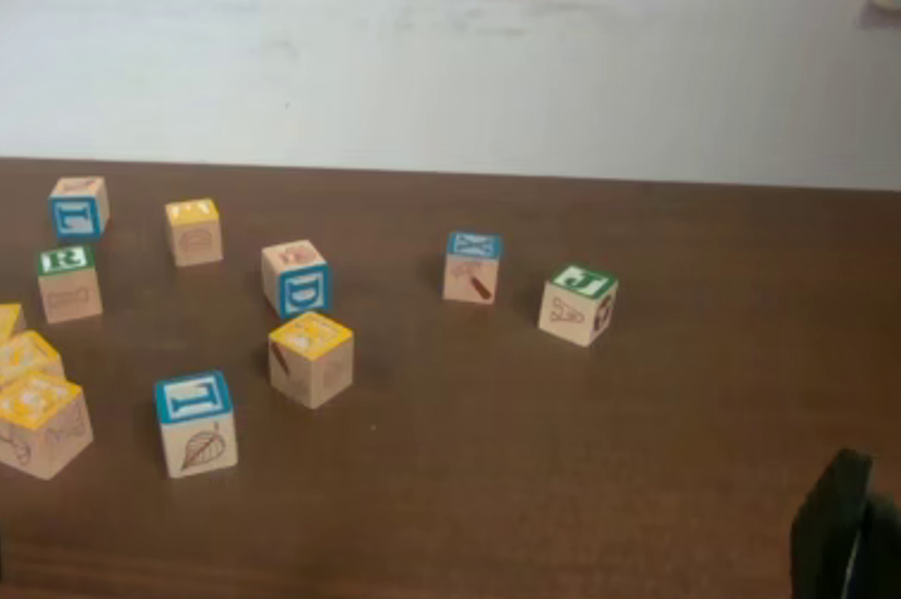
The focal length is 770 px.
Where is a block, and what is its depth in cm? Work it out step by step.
Location: (196, 402)
Edges: (189, 377), (206, 471)
Size in pixels = √((206 − 189)² + (471 − 377)²) = 96 px
True size ≈ 4.1 cm
Depth = focal length × true size ÷ size in pixels = 770 × 4.1 ÷ 96 = 32.9 cm
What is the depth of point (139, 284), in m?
0.471
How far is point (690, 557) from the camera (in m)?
0.300
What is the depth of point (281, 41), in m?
0.583
